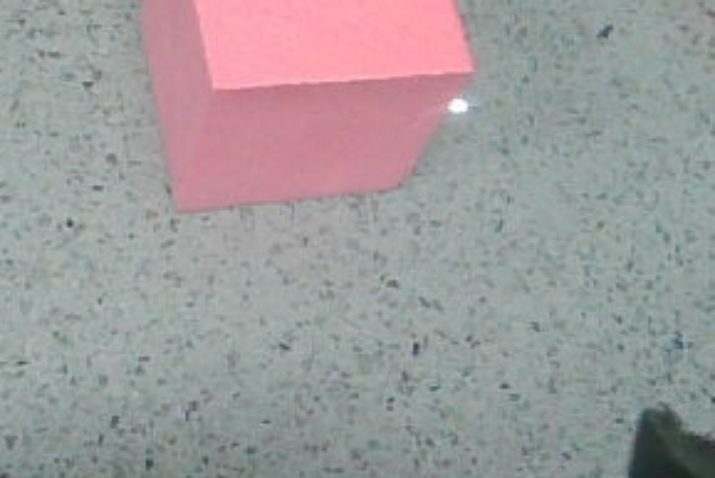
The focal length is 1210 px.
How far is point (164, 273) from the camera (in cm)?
29.5
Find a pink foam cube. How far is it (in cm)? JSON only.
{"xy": [308, 50], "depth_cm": 26.0}
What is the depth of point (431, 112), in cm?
27.7
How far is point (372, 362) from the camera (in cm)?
29.4
